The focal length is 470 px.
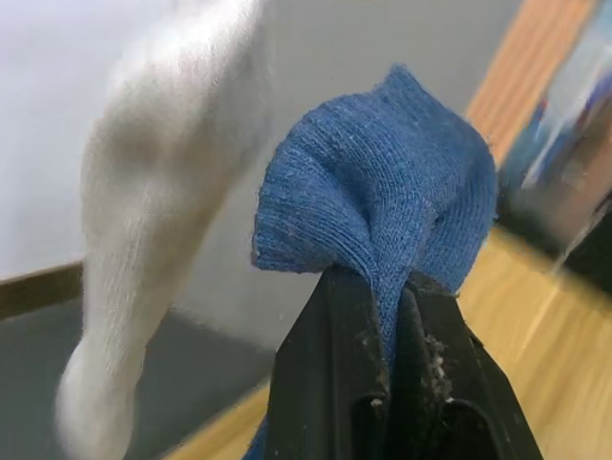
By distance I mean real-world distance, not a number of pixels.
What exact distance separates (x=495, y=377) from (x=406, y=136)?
0.179ft

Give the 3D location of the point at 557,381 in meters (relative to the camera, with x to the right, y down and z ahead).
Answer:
(0.198, 0.119, 0.354)

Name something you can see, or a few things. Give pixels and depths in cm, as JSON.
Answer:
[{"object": "blue sock", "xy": [370, 192], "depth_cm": 9.3}]

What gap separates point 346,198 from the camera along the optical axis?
9.0 cm

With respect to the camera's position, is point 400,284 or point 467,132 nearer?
point 400,284

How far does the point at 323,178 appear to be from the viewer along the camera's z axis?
9.1 cm

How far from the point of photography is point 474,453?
59mm

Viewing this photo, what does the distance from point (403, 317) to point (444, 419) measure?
0.76 inches

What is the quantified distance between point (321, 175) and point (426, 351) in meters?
0.04

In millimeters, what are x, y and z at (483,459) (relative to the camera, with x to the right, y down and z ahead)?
(22, 29, 57)

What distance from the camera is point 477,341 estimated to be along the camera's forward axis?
7.2cm

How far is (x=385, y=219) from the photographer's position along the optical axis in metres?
0.09

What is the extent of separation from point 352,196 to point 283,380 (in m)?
0.04

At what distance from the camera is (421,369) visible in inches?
2.58

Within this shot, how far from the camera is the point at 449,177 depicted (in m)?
0.11

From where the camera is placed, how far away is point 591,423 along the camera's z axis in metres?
0.32

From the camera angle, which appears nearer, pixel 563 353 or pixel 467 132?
pixel 467 132
